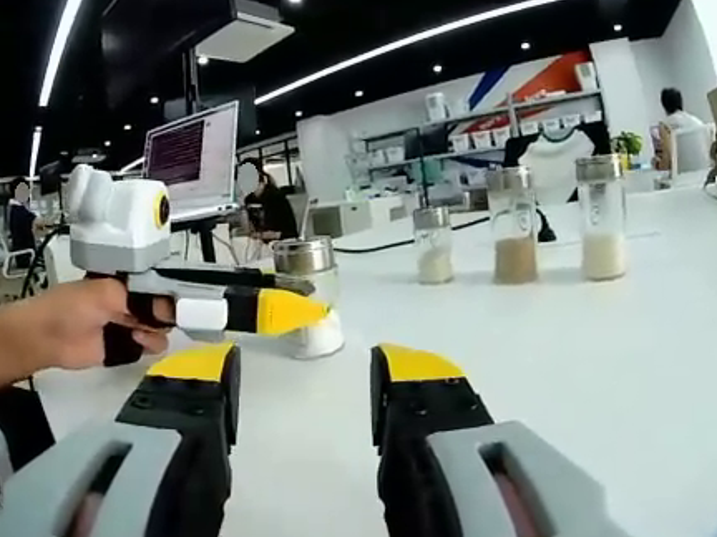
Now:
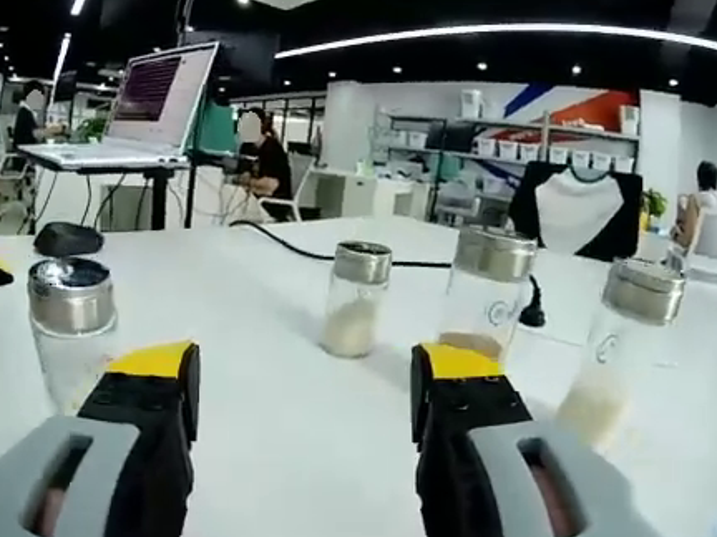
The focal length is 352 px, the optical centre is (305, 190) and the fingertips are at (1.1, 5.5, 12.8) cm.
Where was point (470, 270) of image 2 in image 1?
[500, 191]
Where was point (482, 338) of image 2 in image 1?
[519, 241]
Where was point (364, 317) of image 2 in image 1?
[444, 250]
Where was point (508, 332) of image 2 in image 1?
[534, 239]
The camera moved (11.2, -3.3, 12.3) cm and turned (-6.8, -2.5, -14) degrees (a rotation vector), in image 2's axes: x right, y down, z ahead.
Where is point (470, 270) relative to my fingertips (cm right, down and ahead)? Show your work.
In image 1: (500, 191)
Lens distortion: significant, but it mostly cancels in the depth
Corrected for the turn = (500, 191) rotated by (6.8, 2.5, 14) degrees = (519, 199)
Parallax in y = 199 − 270 = -71 px
Pixels from centre = 199 − 190 = 9 px
Depth = (focal length × move down − pixels from centre × move ahead) ÷ parallax = (352 × (-3.3) − 9 × 12.3) ÷ (-71) = (-1161.6 − 110.7) ÷ (-71) = -1272.3 ÷ (-71) = 17.9 cm
Right of the camera ≈ 9.3 cm
Down from the camera ≈ 4.6 cm
From the fingertips = (right, down, depth) − fingertips = (9.3, 4.6, 17.9) − (1.1, 5.5, 12.8) = (8.2, -0.9, 5.1) cm
Would closing now pinch that exact spot? no
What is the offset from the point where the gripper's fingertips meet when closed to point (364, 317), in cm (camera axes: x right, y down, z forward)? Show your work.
In image 1: (444, 250)
Lens distortion: too large to triangulate
Estimated depth ≈ 24.8 cm
Right of the camera ≈ 4.4 cm
Down from the camera ≈ 9.5 cm
From the fingertips = (right, down, depth) − fingertips = (4.4, 9.5, 24.8) − (1.1, 5.5, 12.8) = (3.3, 4.0, 12.0) cm
Would closing now pinch that exact spot? no
